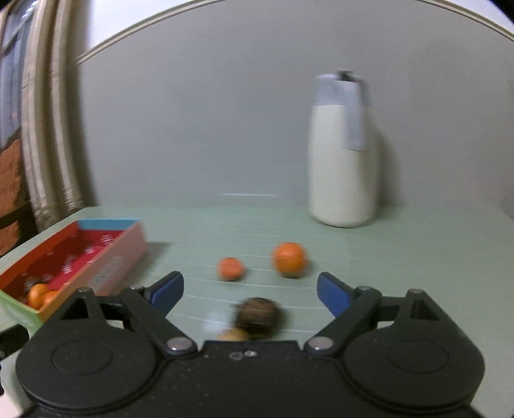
Input: Which item needs only a narrow doorway for the arm to carry it through, the white jug or the small red-orange fruit @ 230,268?
Output: The small red-orange fruit
Input: The white jug is smaller than the small red-orange fruit @ 230,268 in real life: true or false?
Output: False
Input: If an object sitting exactly at the photo's centre swapped places with the white jug, which way would that object move, right or left?
Output: Right
Input: If a portrait-mode effect kept the foreground crisp and blurred the background, which of the small red-orange fruit @ 230,268 or the brown round fruit @ 259,317 would end up sharper?
Output: The brown round fruit
Input: To slide the white jug until it touches the brown round fruit @ 259,317, which way, right or left, must the white jug be pushed as seen in the image?
Output: Left
